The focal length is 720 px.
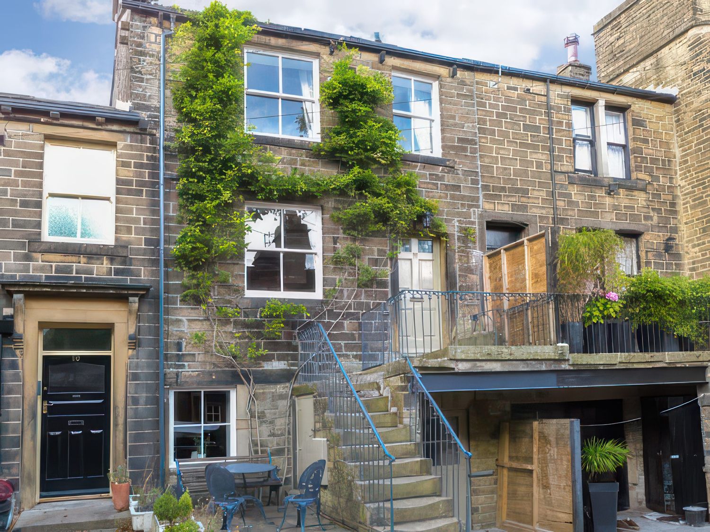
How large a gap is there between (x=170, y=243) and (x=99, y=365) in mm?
2050

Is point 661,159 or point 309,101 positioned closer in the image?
point 309,101

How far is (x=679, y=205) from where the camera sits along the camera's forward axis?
585 inches

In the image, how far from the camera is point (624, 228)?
46.4ft

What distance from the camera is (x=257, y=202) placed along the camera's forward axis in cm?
1164

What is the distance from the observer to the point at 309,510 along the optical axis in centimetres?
974

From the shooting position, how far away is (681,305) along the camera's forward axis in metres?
11.8

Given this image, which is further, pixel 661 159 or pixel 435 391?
pixel 661 159

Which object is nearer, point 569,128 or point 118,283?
point 118,283

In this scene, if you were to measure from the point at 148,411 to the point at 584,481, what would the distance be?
6.61 meters

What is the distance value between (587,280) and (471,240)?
219 centimetres

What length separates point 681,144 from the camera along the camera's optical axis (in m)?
14.9

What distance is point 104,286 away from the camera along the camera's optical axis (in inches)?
398

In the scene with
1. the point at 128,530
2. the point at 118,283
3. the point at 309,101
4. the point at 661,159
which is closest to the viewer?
the point at 128,530

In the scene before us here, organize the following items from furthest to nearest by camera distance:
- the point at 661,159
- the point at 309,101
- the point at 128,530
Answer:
the point at 661,159 > the point at 309,101 > the point at 128,530

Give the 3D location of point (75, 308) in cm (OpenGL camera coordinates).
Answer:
(-393, -59, -1017)

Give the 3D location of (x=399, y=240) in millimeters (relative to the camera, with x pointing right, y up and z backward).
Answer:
(759, 438, -12422)

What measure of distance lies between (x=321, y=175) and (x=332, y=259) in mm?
1405

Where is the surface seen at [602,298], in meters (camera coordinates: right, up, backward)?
(3.93, -0.52, -11.48)

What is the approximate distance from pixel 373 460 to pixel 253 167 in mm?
5176

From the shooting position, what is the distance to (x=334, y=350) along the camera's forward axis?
36.6 ft

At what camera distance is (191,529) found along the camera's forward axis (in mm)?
7441

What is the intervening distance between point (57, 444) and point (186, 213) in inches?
148
